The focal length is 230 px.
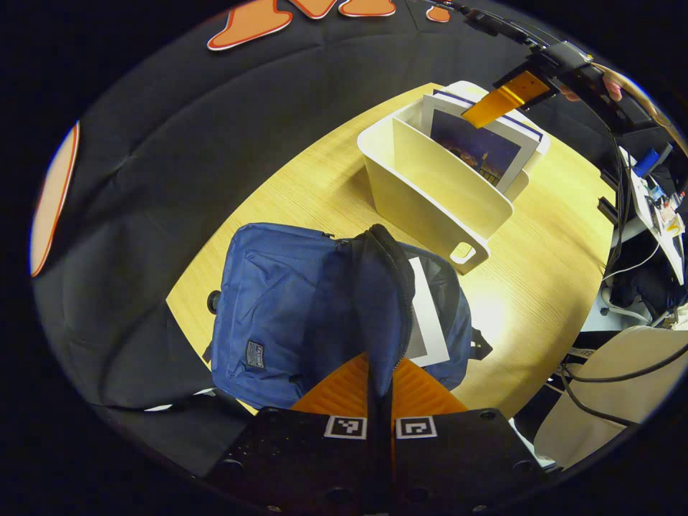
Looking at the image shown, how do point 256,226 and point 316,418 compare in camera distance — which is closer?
point 316,418

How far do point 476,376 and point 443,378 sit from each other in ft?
0.316

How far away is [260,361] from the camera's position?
301 millimetres

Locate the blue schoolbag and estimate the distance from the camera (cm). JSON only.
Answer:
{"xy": [288, 307], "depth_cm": 32.9}

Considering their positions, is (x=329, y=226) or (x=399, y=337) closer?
(x=399, y=337)

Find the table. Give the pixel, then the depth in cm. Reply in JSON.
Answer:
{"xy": [546, 287], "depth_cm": 31.4}

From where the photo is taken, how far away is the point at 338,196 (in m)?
0.462

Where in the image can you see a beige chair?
(603, 401)

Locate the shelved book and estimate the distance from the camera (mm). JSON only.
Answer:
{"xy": [481, 147], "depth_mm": 241}

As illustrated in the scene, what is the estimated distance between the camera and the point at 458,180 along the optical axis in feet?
0.984

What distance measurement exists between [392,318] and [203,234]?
1.629 ft

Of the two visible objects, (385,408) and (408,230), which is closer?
(385,408)

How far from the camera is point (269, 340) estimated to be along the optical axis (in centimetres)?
31.6

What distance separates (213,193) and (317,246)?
0.863ft

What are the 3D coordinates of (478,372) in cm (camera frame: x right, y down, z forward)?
(22.9, 23.1, 30.5)

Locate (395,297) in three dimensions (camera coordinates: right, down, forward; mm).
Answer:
(30, 26, 130)

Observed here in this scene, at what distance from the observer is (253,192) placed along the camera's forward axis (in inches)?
19.79

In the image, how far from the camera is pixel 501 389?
11.06 inches

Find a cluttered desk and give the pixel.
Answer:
[661, 215]

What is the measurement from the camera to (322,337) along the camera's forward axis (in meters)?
0.304

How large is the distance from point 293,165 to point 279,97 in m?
0.218

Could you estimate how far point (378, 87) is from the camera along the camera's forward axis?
1.452 feet
